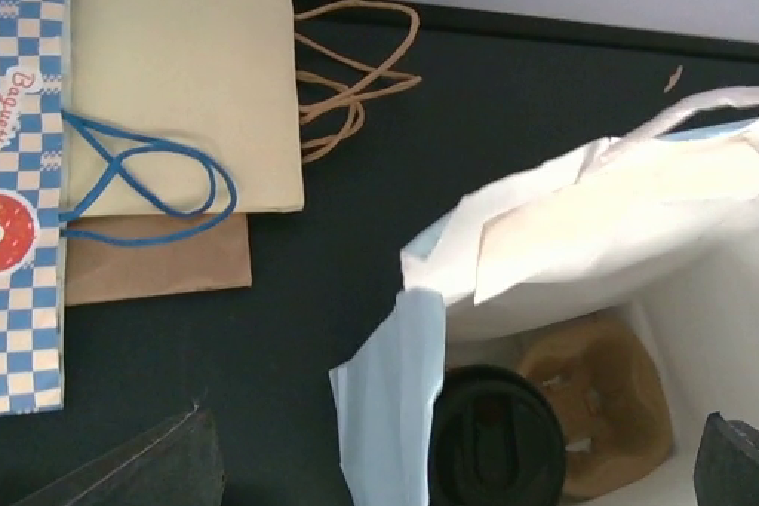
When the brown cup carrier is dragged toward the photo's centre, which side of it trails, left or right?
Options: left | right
right

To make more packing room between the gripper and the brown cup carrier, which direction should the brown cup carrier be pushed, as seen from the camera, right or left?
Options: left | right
right

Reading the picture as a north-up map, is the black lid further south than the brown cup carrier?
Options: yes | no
yes

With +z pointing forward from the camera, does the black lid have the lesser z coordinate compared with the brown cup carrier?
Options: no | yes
yes

